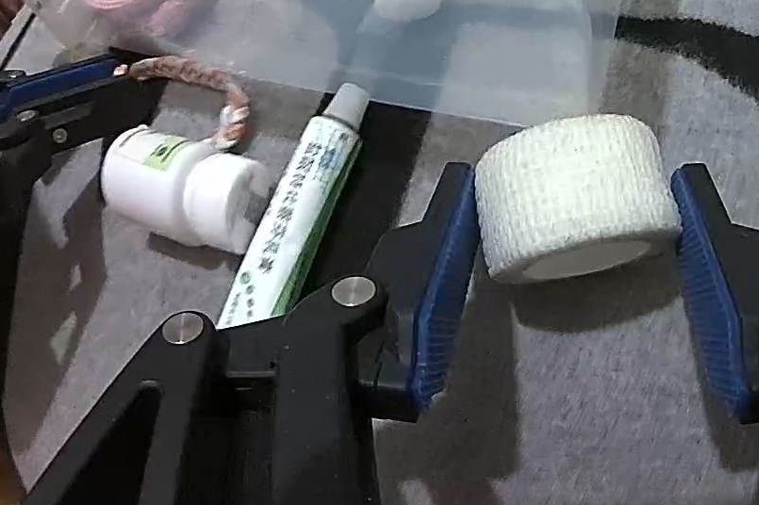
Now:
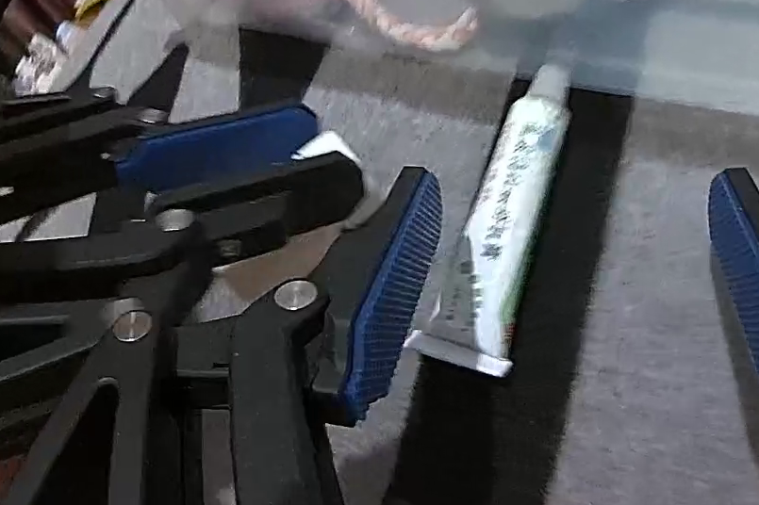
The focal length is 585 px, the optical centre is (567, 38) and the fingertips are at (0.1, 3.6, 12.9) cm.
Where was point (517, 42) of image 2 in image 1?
[330, 61]
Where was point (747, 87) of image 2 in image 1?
[542, 102]
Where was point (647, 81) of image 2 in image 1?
[445, 97]
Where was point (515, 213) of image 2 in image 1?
[290, 230]
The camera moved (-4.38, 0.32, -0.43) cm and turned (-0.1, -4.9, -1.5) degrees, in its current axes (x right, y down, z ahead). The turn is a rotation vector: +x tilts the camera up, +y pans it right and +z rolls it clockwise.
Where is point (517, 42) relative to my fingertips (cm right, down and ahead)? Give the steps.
Same point in image 1: (330, 61)
Lens distortion: too large to triangulate
Depth by eye: about 16.0 cm
Right of the camera = (x - centre x) * depth / focal length = (517 - 567) * 16.0 / 585 = -1.4 cm
Down from the camera = (y - centre y) * depth / focal length = (42 - 38) * 16.0 / 585 = 0.1 cm
From the fingertips = (right, down, depth) - fingertips = (-1.4, 0.1, 16.0) - (0.1, 3.6, 12.9) = (-1.5, -3.5, 3.1) cm
Between the fingers? no
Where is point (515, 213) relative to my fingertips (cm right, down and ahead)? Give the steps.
Same point in image 1: (290, 230)
Lens distortion: too large to triangulate
Depth by eye: about 13.5 cm
Right of the camera: about -1.2 cm
Down from the camera: about 4.2 cm
From the fingertips = (right, down, depth) - fingertips = (-1.2, 4.2, 13.5) - (0.1, 3.6, 12.9) = (-1.3, 0.6, 0.6) cm
Between the fingers? yes
